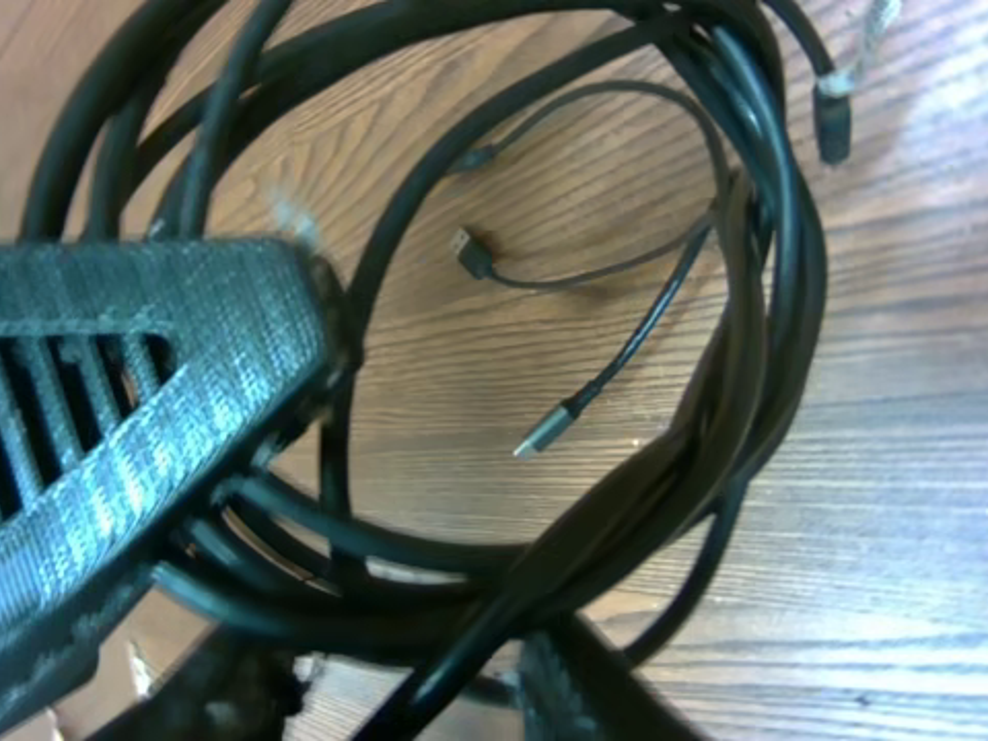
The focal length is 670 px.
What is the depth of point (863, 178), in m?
0.236
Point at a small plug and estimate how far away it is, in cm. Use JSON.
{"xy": [474, 256], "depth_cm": 34.9}
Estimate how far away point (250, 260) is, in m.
0.066
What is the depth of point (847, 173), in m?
0.238
